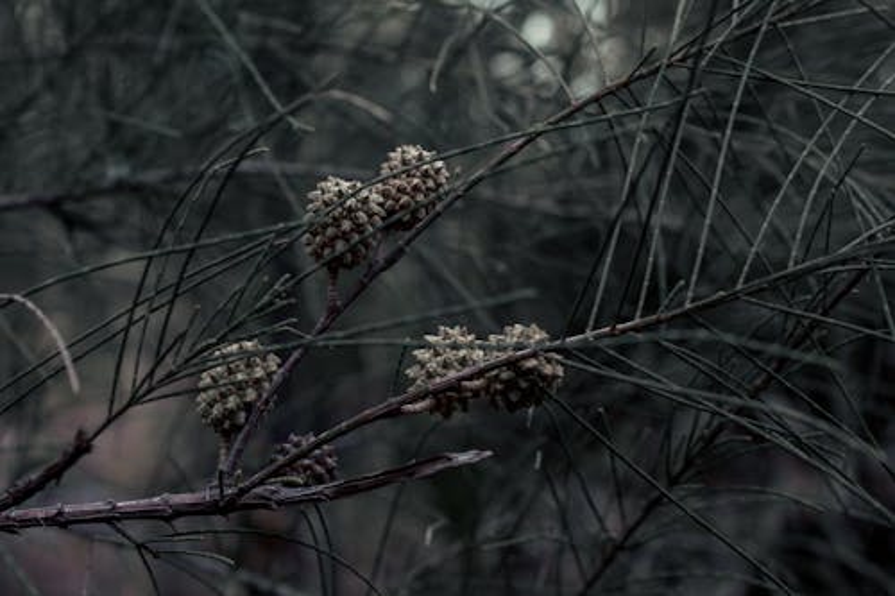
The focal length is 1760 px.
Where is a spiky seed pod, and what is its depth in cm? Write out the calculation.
Pixel: (235, 385)
Opposite edges: (212, 426), (258, 342)
Span in pixels = √((258 - 212)² + (426 - 342)²) = 96 px
Physical span ≈ 1.6 cm
Depth = focal length · physical span / span in pixels = 1760 · 1.6 / 96 = 29.3 cm
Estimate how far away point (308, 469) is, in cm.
29.3
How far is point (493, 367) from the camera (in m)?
0.28
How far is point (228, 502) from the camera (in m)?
0.28
